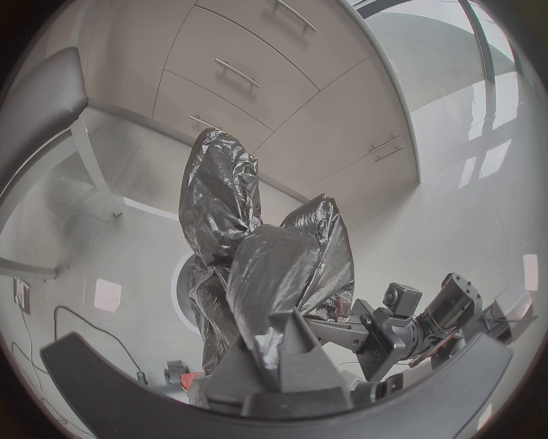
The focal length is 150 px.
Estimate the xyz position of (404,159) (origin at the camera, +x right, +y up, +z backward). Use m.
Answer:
(0.648, 0.301, -0.551)

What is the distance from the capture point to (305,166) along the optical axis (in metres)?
0.689

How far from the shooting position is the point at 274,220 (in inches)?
33.61

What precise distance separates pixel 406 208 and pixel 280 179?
2.519 feet

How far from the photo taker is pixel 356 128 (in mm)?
471

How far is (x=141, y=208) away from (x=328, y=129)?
2.495 feet

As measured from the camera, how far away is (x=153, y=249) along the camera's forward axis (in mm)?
420

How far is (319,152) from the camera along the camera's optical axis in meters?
0.601

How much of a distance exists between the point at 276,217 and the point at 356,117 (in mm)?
634

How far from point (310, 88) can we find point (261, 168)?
0.423 metres

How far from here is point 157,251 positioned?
1.410ft

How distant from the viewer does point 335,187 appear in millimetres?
818

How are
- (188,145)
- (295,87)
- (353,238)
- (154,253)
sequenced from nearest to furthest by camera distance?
(295,87) < (154,253) < (188,145) < (353,238)

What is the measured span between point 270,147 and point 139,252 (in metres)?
0.641

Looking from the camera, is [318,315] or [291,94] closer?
[318,315]

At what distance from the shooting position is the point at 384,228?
2.558ft

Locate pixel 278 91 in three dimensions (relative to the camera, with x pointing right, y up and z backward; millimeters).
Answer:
(14, 405, -374)

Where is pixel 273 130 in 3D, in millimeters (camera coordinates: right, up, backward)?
(-4, 343, -513)

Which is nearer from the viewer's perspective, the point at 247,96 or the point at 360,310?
the point at 360,310

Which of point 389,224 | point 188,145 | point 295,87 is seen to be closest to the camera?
point 295,87

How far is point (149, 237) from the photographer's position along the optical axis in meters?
0.423

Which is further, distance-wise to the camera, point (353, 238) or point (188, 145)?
point (353, 238)

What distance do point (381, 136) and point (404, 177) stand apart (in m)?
0.385
